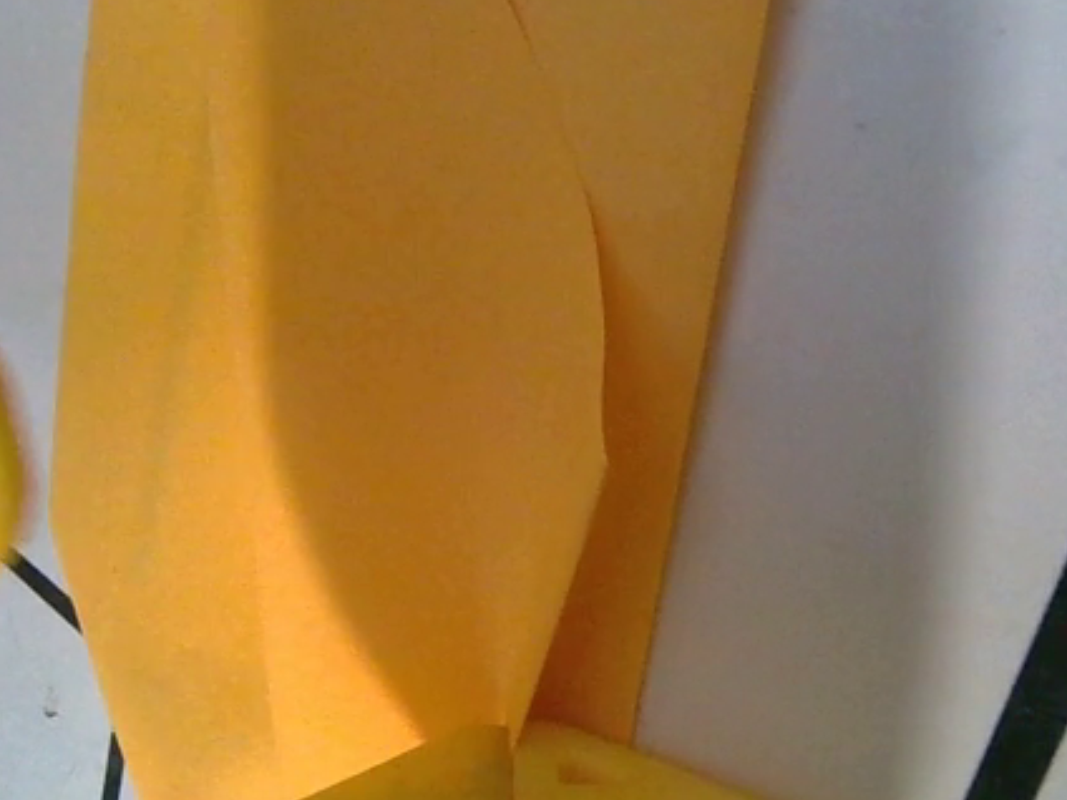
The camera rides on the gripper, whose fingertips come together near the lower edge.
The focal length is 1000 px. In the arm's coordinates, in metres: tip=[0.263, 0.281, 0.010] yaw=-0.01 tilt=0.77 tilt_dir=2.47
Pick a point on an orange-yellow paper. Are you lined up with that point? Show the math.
Orange-yellow paper: pixel (421, 61)
Where the gripper would land if lowered vertically: (526, 772)
Gap right in the image ≈ -0.005 m
Gap up in the image ≈ 0.066 m
Image right, in the arm's axes = (cos(yaw), sin(yaw)) = (cos(-0.01), sin(-0.01)) = (1.000, -0.010)
Image up, in the arm's axes = (-sin(yaw), cos(yaw)) = (0.010, 1.000)
Move = gap right × image right + gap up × image up = -0.005 × (1.000, -0.010) + 0.066 × (0.010, 1.000) = (-0.004, 0.066) m
Target = tip + move = (0.263, 0.281) + (-0.004, 0.066) = (0.259, 0.347) m
Distance to move = √((-0.004)² + 0.066²) = 0.066 m
Lined up (within 0.02 m)? 0.066 ≥ 0.02, so no
